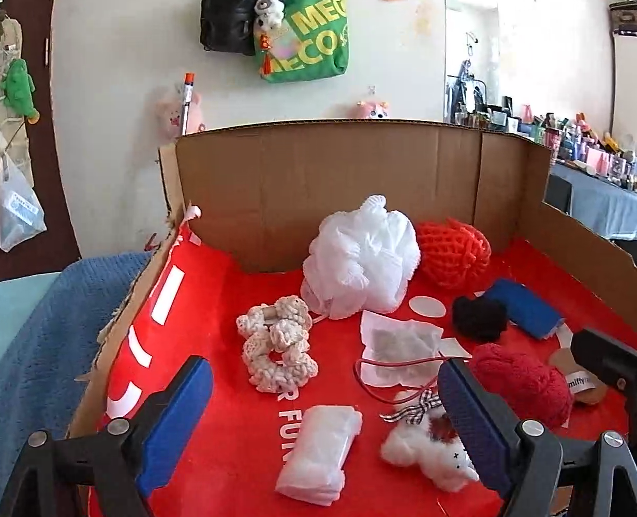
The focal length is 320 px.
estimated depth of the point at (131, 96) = 101.0 centimetres
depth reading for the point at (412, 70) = 111.6 centimetres
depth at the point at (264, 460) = 13.5 centimetres
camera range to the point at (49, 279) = 31.4 centimetres
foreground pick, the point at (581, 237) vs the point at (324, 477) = the point at (324, 477)
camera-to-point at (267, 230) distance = 28.4 centimetres
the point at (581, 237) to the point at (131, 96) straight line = 142.3 centimetres
